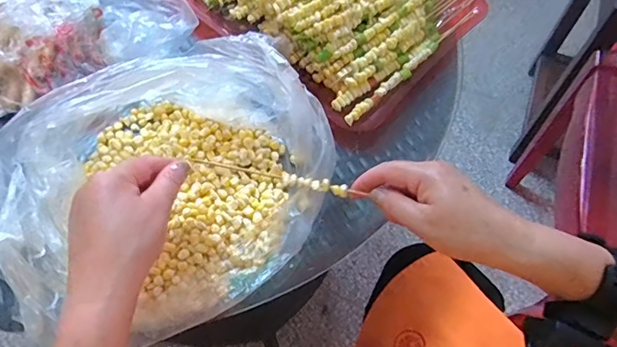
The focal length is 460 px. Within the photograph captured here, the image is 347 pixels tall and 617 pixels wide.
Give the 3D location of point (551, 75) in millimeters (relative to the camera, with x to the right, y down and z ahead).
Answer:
(720, -291, 1375)

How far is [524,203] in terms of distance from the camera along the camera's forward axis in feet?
4.143

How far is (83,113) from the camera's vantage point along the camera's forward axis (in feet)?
1.315

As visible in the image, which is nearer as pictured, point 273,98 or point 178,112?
point 273,98

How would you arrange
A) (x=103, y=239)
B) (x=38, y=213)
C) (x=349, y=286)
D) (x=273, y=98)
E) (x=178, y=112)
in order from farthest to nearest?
(x=349, y=286) > (x=178, y=112) > (x=273, y=98) > (x=38, y=213) > (x=103, y=239)

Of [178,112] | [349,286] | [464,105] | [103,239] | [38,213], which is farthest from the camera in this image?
[464,105]

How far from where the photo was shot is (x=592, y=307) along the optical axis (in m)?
0.344

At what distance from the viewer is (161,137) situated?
1.564 feet

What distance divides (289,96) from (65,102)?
206mm

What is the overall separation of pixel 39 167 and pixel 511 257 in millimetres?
395

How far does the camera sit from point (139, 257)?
302 mm

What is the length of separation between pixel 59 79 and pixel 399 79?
0.378m

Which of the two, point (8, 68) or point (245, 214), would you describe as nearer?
point (245, 214)

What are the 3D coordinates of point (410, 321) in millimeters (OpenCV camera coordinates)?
(124, 180, 572)

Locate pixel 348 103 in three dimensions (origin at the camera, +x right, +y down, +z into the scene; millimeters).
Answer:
(44, -77, 503)

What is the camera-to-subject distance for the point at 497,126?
1370 mm

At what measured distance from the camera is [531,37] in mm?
1592

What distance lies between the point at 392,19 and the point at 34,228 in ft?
1.383

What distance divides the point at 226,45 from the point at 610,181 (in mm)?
868

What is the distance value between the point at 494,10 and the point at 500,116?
478mm

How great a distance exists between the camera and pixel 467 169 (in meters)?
1.324

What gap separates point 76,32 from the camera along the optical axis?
0.532m
